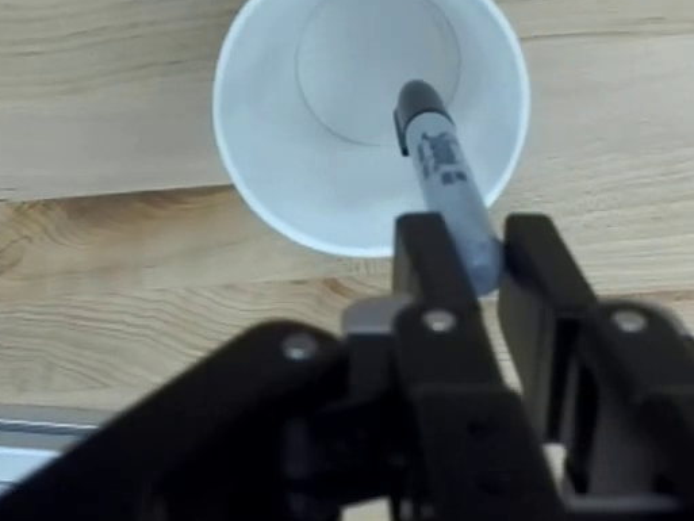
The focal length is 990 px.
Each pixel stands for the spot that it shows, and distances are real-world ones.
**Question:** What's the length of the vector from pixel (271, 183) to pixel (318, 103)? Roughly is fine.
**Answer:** Approx. 3 inches

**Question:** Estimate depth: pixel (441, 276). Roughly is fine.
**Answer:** Approx. 6 inches

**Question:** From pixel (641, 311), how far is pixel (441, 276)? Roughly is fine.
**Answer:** Approx. 1 inch

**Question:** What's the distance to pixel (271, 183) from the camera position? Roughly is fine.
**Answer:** Approx. 12 inches

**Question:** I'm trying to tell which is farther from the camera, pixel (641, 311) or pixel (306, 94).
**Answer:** Pixel (306, 94)

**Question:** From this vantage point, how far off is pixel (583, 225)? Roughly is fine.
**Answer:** Approx. 16 inches

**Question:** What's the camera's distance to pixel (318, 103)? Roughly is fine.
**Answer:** Approx. 14 inches

